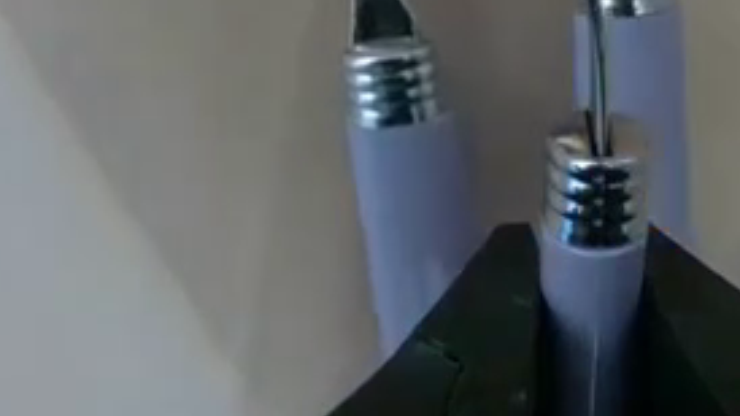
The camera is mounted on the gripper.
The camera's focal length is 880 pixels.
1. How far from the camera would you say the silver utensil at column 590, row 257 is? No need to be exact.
I'd say 3 in.
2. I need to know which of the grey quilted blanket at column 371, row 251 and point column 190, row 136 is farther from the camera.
I don't see a grey quilted blanket.
